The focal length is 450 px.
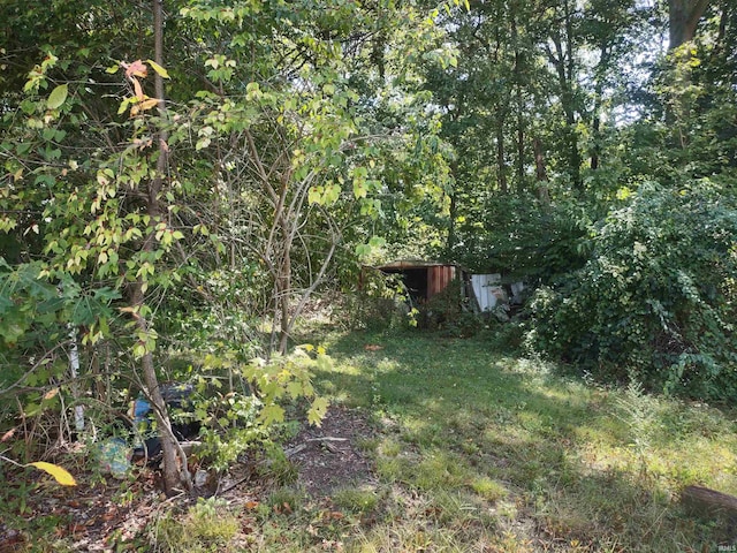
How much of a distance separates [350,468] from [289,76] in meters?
2.80

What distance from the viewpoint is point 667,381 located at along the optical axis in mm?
4785

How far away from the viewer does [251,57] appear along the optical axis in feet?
8.93

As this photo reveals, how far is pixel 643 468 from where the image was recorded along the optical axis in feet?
9.93

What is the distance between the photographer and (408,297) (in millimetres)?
3475

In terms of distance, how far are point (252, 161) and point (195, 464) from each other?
208 centimetres

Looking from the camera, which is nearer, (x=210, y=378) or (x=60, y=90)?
(x=60, y=90)

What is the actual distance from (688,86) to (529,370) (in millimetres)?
5645

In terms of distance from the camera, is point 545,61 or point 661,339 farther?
point 545,61

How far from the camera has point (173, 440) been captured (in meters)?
2.65

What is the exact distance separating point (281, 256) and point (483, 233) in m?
7.61

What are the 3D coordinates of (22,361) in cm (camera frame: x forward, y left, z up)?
(210, 163, -40)

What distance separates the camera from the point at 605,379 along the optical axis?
552 cm

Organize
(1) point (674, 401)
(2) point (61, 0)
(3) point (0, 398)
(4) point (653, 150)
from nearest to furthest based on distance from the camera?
(3) point (0, 398)
(2) point (61, 0)
(1) point (674, 401)
(4) point (653, 150)

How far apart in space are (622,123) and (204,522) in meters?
10.7

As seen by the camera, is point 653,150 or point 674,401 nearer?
point 674,401

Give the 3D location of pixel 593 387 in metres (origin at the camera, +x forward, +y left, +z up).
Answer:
(5.26, -2.65, -1.31)

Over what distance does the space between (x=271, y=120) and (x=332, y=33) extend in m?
0.98

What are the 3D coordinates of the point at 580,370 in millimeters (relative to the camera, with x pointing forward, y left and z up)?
(5891, -2801, -1237)

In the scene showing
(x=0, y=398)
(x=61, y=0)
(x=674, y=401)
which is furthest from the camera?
(x=674, y=401)

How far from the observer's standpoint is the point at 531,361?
6.24 metres

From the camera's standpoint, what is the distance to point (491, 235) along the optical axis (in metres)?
9.50

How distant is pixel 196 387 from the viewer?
106 inches
